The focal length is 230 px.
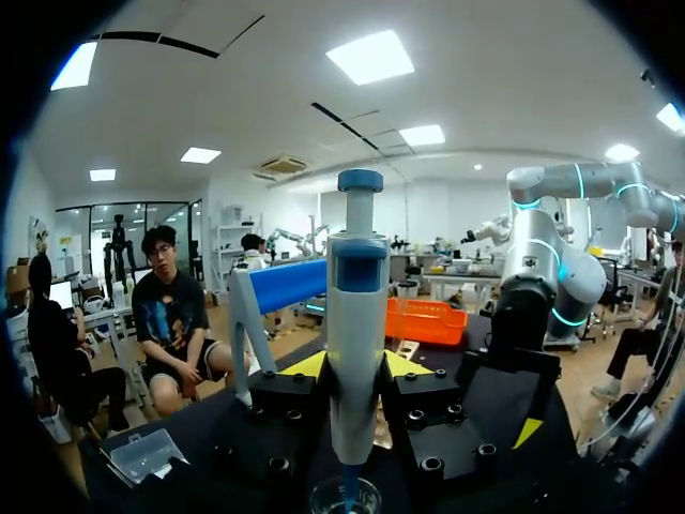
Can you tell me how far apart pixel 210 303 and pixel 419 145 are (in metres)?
4.57

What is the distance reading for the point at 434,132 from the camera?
103.38 inches

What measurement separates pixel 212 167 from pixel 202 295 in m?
3.59

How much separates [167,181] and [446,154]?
18.408 ft

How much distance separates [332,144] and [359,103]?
4.026 ft

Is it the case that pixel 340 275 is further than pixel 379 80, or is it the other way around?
pixel 379 80

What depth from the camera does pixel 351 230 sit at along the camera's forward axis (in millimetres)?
87

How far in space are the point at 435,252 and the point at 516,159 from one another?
2.46 meters

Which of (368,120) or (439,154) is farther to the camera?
(439,154)

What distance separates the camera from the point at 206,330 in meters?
1.10

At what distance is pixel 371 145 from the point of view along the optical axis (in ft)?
10.77

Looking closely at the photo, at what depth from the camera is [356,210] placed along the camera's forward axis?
0.09 m

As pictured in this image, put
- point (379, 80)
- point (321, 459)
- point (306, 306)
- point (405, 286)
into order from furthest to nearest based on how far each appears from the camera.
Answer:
point (405, 286) > point (306, 306) > point (379, 80) > point (321, 459)

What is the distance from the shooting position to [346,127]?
2.68m

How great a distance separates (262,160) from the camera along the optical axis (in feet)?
11.69

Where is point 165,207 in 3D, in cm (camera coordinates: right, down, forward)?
(-459.0, -149.2, 399.3)

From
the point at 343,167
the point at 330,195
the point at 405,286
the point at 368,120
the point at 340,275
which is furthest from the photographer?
the point at 330,195

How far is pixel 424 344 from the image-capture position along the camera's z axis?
627 millimetres

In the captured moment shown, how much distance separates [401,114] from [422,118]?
0.934 feet

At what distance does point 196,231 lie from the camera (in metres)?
4.61

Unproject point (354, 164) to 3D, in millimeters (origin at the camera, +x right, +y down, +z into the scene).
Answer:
(31, -2026, 4118)

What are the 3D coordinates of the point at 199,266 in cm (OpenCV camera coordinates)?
(-374.5, -5.1, 463.8)

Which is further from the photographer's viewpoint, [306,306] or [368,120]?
[306,306]
